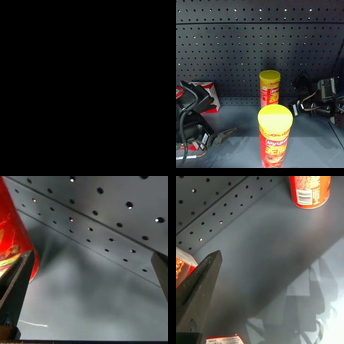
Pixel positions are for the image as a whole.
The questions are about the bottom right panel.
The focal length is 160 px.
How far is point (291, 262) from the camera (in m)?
0.25
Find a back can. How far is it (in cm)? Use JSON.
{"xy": [309, 189], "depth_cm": 23.8}
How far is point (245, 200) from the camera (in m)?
0.29
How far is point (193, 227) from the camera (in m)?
0.26
